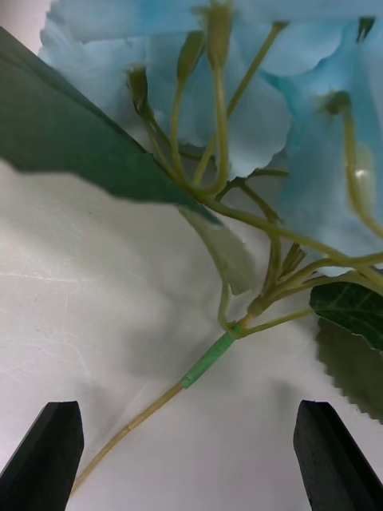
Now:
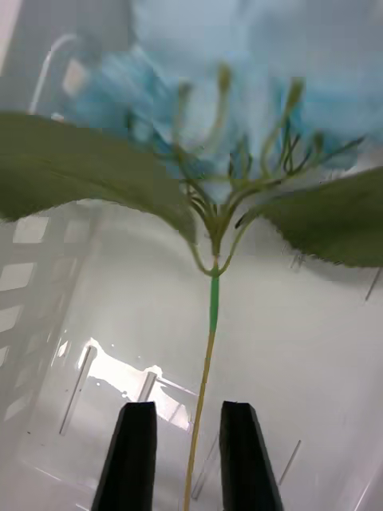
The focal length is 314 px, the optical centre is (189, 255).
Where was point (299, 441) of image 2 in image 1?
out of view
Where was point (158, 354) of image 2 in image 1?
out of view
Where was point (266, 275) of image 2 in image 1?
out of view
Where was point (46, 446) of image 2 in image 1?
out of view
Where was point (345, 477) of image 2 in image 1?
out of view
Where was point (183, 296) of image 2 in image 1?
out of view
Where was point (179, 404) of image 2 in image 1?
out of view
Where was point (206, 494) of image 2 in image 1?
out of view
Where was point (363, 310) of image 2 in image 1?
out of view
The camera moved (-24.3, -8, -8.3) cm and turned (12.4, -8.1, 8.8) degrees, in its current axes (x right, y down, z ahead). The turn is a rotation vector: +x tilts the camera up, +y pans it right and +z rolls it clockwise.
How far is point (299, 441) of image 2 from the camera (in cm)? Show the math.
Match in image 1: out of view, so can't triangulate
Estimated depth ≈ 21.1 cm
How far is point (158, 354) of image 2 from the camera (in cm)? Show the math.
Match in image 1: out of view, so can't triangulate
Estimated depth ≈ 21.9 cm
